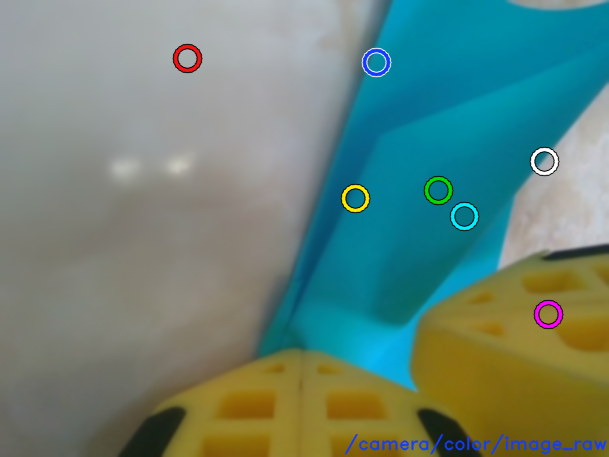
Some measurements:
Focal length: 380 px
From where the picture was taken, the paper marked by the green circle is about 10.7 centimetres away.
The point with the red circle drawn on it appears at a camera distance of 6.7 centimetres.
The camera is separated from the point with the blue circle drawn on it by 9.1 centimetres.
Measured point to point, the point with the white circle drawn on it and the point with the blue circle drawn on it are 11.0 centimetres apart.
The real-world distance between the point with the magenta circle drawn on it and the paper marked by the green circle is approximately 4.8 centimetres.
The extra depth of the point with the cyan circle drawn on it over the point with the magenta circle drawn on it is 4.8 centimetres.
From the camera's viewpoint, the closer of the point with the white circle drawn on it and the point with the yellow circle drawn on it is the point with the yellow circle drawn on it.
